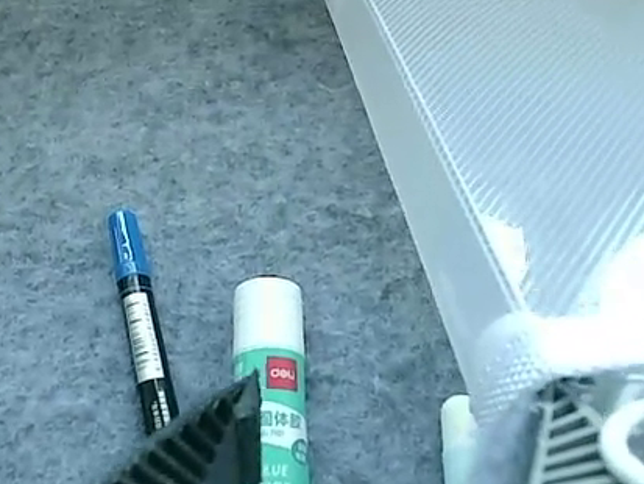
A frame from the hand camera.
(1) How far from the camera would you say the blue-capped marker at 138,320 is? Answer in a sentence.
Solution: I'd say 21.2 cm.
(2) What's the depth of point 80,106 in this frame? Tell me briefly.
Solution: Estimated at 27.0 cm.
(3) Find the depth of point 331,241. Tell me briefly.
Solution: Around 23.3 cm.
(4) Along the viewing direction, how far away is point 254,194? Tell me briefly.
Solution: Around 24.4 cm.
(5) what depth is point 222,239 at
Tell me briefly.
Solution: Looks like 23.4 cm.
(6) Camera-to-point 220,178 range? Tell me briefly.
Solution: Estimated at 24.8 cm.
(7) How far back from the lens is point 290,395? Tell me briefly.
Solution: 18.6 cm from the camera.
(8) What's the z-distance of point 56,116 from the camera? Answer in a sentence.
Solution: Point 56,116 sits about 26.8 cm away.
